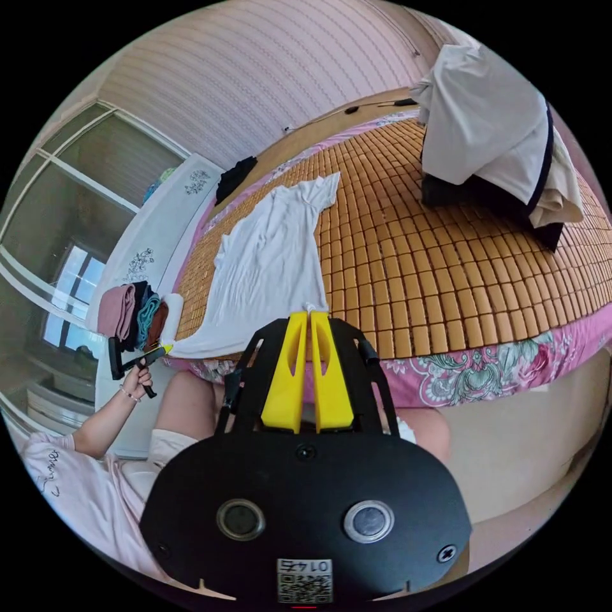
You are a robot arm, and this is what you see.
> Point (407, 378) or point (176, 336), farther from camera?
Point (176, 336)
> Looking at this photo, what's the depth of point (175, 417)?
About 34.9 cm
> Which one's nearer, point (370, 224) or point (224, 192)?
Point (370, 224)
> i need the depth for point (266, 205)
About 53.9 cm
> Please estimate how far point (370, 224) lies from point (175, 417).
About 63.6 cm
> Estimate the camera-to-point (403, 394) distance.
About 19.0 cm
